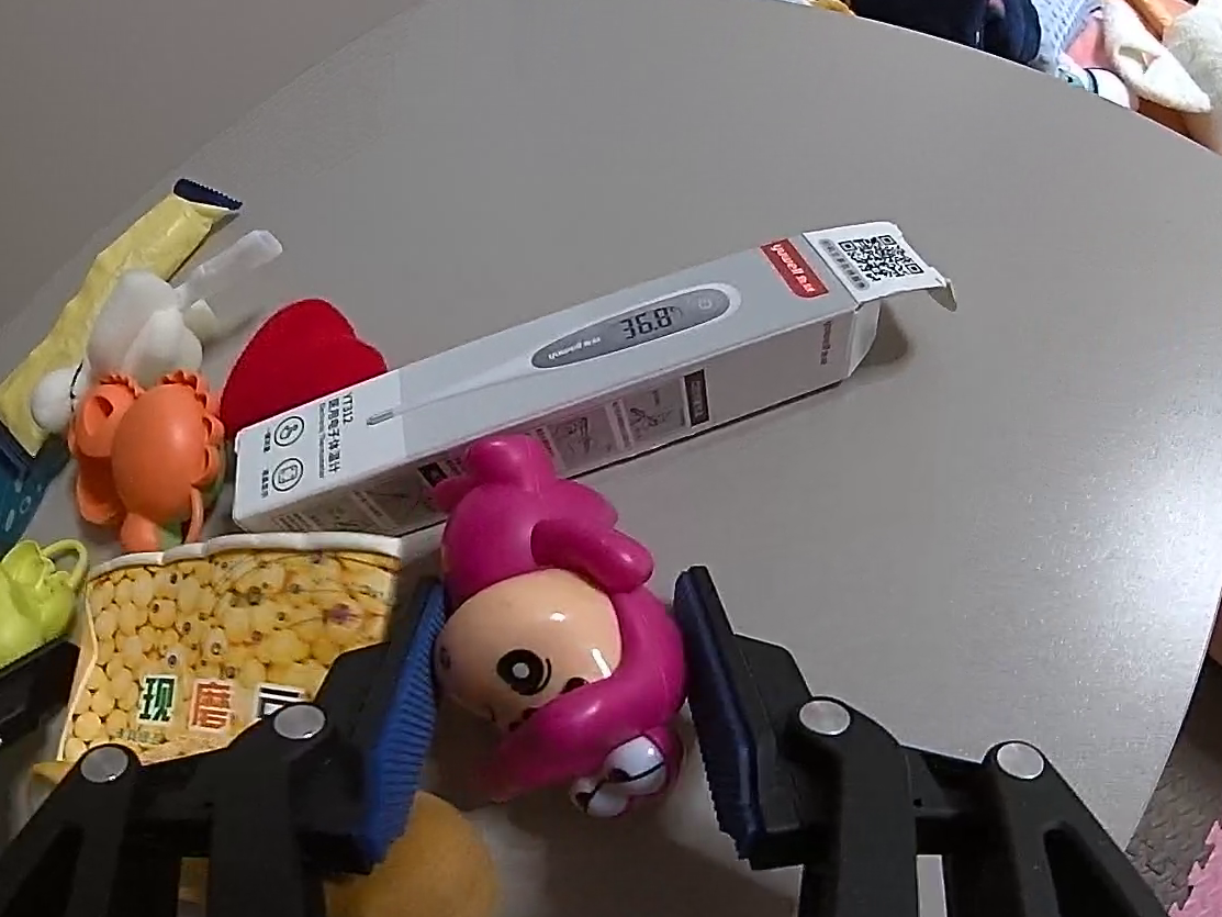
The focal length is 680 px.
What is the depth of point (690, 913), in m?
0.09
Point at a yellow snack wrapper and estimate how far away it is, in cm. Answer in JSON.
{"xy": [160, 241], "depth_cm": 24.1}
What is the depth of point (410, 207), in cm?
23.3
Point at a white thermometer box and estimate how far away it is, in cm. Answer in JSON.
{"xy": [624, 375], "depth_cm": 13.0}
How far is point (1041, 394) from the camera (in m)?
0.13
